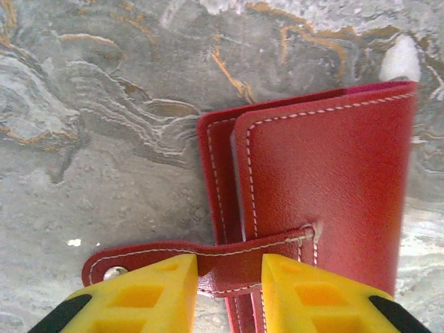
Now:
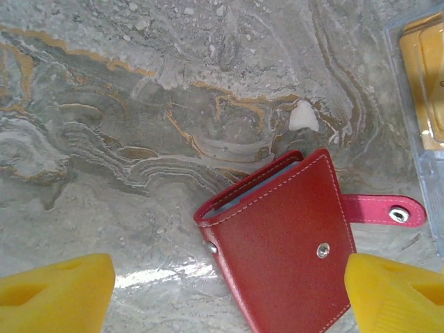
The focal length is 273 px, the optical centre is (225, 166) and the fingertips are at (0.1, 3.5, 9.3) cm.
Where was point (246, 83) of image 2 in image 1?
[327, 6]
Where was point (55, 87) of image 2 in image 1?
[51, 6]
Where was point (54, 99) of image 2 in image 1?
[51, 26]
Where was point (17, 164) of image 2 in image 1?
[10, 121]
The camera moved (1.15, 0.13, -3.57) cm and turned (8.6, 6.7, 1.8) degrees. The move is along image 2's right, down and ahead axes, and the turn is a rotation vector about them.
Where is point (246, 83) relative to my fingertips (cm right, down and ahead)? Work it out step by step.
In image 1: (327, 6)
Lens distortion: small
Corrected for the turn = (327, 6) rotated by (-8.6, -6.7, -1.8) degrees = (282, 59)
Parallax in x = 282 - 246 = 36 px
Pixels from centre = 282 - 225 = 57 px
Depth = (focal length * move right - pixels from centre * move ahead) / parallax = (273 * 1.15 - 57 * (-3.57)) / 36 = (313.95 - (-203.49)) / 36 = 517.44 / 36 = 14.4 cm
Right of the camera = (x - centre x) * depth / focal length = (246 - 225) * 14.4 / 273 = 1.1 cm
Down from the camera = (y - centre y) * depth / focal length = (83 - 166) * 14.4 / 273 = -4.4 cm
From the fingertips = (right, down, depth) - fingertips = (1.1, -4.4, 14.4) - (0.1, 3.5, 9.3) = (1.0, -7.9, 5.1) cm
Between the fingers? no
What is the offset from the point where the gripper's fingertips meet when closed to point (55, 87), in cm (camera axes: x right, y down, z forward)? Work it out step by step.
In image 1: (51, 6)
Lens distortion: small
Corrected for the turn = (51, 6) rotated by (-8.6, -6.7, -1.8) degrees = (13, 52)
Parallax in x = 13 - 55 = -42 px
Pixels from centre = 13 - 225 = -212 px
Depth = (focal length * move right - pixels from centre * move ahead) / parallax = (273 * 1.15 - (-212) * (-3.57)) / (-42) = (313.95 - 756.84) / (-42) = -442.89 / (-42) = 10.5 cm
Right of the camera = (x - centre x) * depth / focal length = (55 - 225) * 10.5 / 273 = -6.5 cm
Down from the camera = (y - centre y) * depth / focal length = (87 - 166) * 10.5 / 273 = -3.0 cm
From the fingertips = (right, down, depth) - fingertips = (-6.5, -3.0, 10.5) - (0.1, 3.5, 9.3) = (-6.6, -6.5, 1.2) cm
Between the fingers? no
